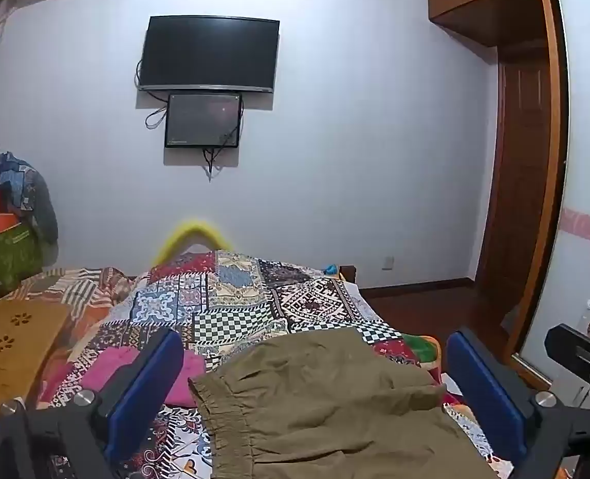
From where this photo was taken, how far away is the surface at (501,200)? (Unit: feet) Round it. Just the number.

7

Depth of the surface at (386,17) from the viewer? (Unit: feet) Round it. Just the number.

6

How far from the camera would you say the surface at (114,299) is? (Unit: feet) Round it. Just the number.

3

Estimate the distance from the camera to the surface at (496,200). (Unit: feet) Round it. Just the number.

7

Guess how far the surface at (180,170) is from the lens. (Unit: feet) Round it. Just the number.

5

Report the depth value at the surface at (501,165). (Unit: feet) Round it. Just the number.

7

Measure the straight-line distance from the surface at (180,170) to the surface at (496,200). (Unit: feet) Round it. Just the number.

7

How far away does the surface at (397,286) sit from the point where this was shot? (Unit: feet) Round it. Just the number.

7

